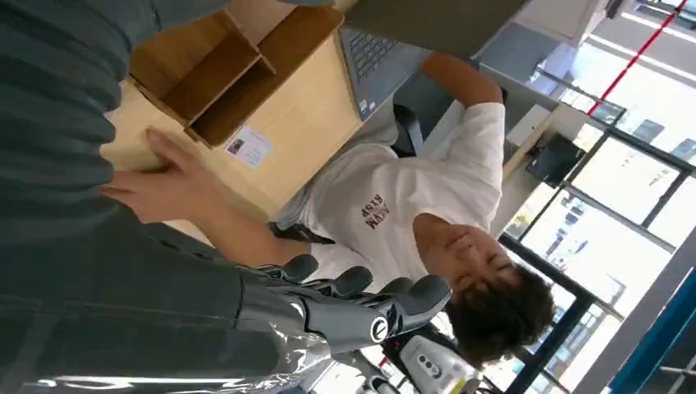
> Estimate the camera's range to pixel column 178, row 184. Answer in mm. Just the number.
460
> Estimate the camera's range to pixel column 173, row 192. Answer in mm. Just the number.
458
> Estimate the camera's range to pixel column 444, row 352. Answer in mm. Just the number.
1905
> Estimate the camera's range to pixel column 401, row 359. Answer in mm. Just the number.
1961
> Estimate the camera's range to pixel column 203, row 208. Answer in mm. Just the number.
501
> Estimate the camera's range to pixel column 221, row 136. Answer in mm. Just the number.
342
